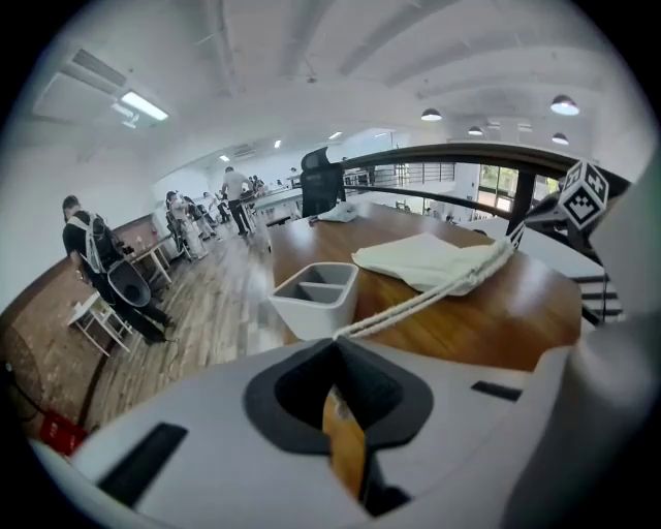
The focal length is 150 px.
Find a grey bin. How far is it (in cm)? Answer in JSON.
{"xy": [324, 306], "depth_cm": 15.1}
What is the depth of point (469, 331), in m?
0.16
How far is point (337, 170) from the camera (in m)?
1.03
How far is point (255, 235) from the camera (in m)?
3.31
